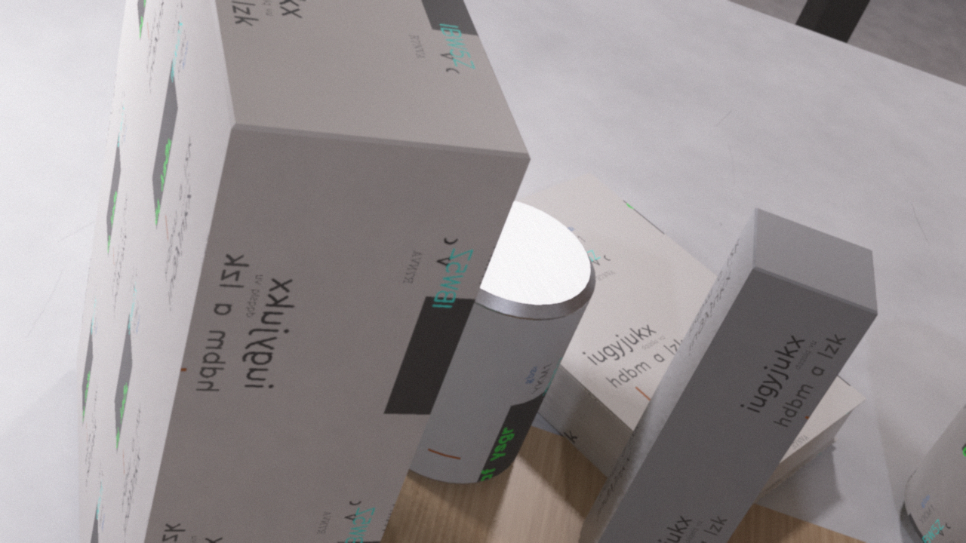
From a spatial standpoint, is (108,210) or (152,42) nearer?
(152,42)

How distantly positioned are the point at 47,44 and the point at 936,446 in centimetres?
52.7

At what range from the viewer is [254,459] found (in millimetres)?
311

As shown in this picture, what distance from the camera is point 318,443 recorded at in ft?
1.025

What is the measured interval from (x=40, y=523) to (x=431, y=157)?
30.9cm

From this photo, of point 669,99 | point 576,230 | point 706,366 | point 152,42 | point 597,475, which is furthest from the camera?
point 669,99

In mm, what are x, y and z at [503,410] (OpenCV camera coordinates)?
(9, 58, 538)

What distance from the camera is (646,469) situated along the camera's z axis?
495 mm

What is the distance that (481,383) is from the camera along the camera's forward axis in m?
0.525

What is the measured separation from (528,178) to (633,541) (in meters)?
0.306

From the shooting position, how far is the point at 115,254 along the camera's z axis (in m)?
0.432

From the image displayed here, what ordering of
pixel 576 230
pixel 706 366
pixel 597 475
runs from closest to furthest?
pixel 706 366 < pixel 597 475 < pixel 576 230

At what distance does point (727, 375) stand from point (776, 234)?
0.175 ft

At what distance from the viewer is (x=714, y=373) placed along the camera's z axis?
461 mm

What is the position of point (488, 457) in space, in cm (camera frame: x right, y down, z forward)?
(0.2, 8.1, 55.8)

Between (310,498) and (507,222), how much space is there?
0.233 m

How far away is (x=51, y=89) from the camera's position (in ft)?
2.307

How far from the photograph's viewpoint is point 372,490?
0.330 metres

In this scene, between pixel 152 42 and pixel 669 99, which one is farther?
pixel 669 99

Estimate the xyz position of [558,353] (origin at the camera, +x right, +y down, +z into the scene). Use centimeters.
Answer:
(3.1, 3.4, 53.1)

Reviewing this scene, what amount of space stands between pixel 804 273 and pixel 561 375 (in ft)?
0.612

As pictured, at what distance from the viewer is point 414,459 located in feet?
1.831
